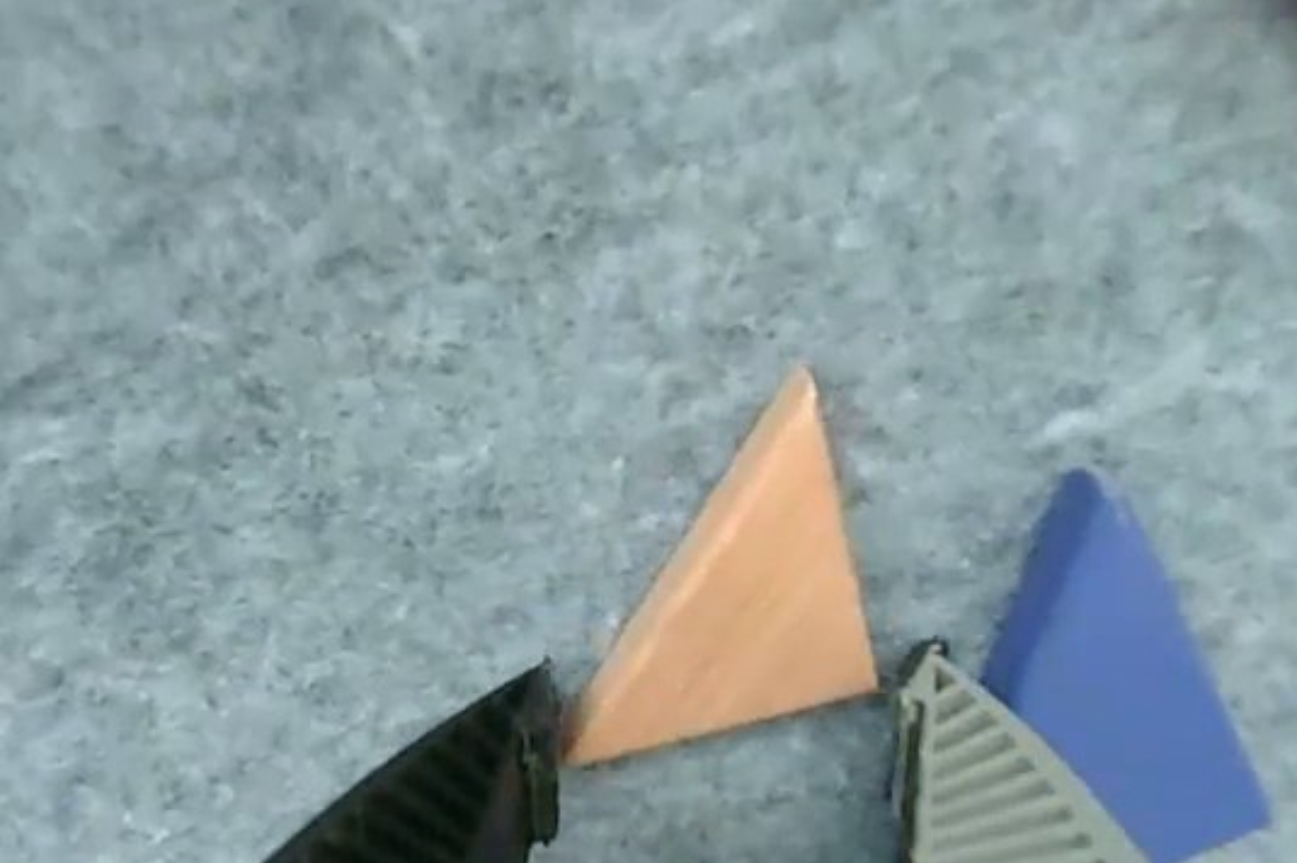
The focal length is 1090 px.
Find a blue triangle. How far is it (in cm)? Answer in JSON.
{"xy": [1118, 672], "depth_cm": 10.3}
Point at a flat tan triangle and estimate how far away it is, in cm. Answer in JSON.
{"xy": [738, 595], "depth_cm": 10.6}
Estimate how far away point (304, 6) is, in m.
0.09
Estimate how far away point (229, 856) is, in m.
0.13
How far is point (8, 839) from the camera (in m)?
0.13
